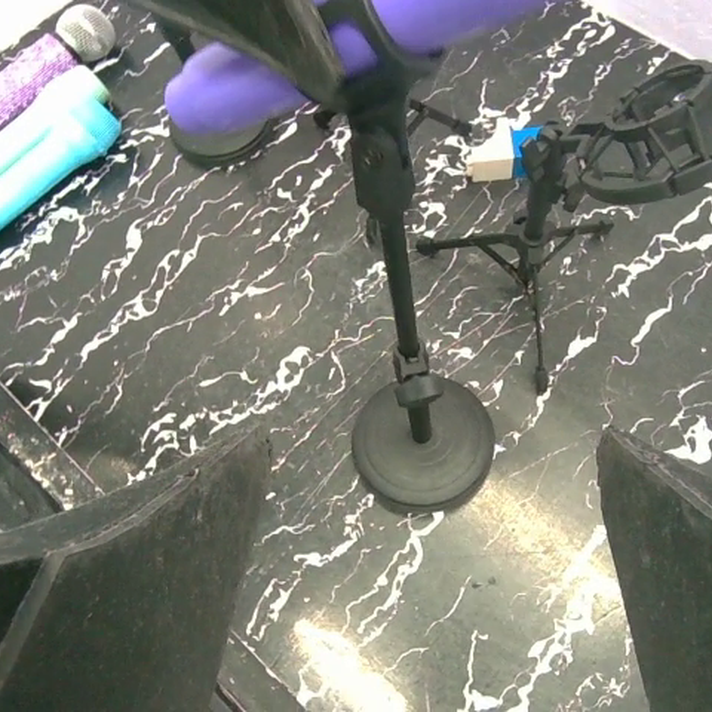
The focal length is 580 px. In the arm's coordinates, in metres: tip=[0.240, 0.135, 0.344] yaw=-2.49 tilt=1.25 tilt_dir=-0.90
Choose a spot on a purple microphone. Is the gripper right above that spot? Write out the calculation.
Purple microphone: at (223, 89)
Where the gripper would land: (451, 545)
Offset right in the image ≈ -0.081 m
Offset up in the image ≈ 0.141 m
Image right, in the arm's axes = (cos(yaw), sin(yaw)) = (cos(-2.49), sin(-2.49)) = (-0.795, -0.606)
Image up, in the arm's axes = (-sin(yaw), cos(yaw)) = (0.606, -0.795)
Move = offset right × image right + offset up × image up = -0.081 × (-0.795, -0.606) + 0.141 × (0.606, -0.795) = (0.150, -0.063) m
Goal = tip + move = (0.240, 0.135) + (0.150, -0.063) = (0.390, 0.072) m
Distance to move = √(0.150² + (-0.063)²) = 0.163 m
Lined up (within 0.02 m)? 0.163 ≥ 0.02, so no
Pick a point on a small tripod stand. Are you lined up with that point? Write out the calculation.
Small tripod stand: at (552, 174)
Where the gripper would land: (451, 545)
Offset right in the image ≈ 0.067 m
Offset up in the image ≈ 0.207 m
Image right, in the arm's axes = (cos(yaw), sin(yaw)) = (cos(-2.49), sin(-2.49)) = (-0.795, -0.606)
Image up, in the arm's axes = (-sin(yaw), cos(yaw)) = (0.606, -0.795)
Move = offset right × image right + offset up × image up = 0.067 × (-0.795, -0.606) + 0.207 × (0.606, -0.795) = (0.072, -0.205) m
Goal = tip + move = (0.240, 0.135) + (0.072, -0.205) = (0.312, -0.070) m
Distance to move = √(0.072² + (-0.205)²) = 0.217 m
Lined up (within 0.02 m)? 0.217 ≥ 0.02, so no
